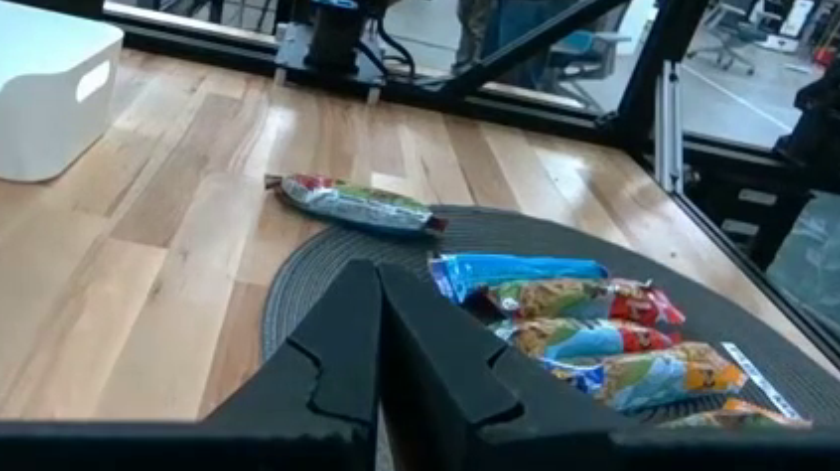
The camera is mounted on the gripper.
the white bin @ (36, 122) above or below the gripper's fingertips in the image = above
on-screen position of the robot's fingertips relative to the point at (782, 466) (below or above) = above
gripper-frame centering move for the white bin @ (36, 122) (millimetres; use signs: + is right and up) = (-195, -46)
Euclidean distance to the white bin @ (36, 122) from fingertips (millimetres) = 360
